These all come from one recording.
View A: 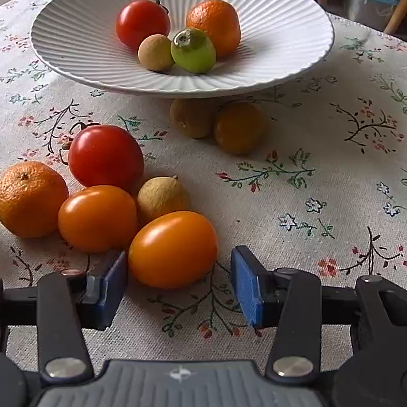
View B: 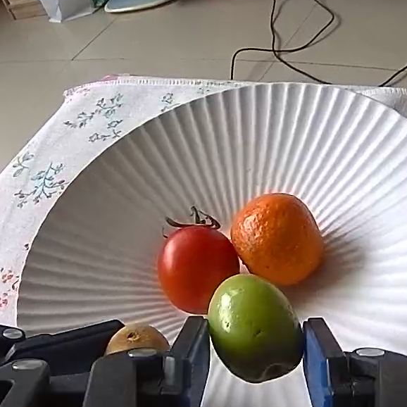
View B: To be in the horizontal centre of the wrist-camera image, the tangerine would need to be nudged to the left.
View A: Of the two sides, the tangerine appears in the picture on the left.
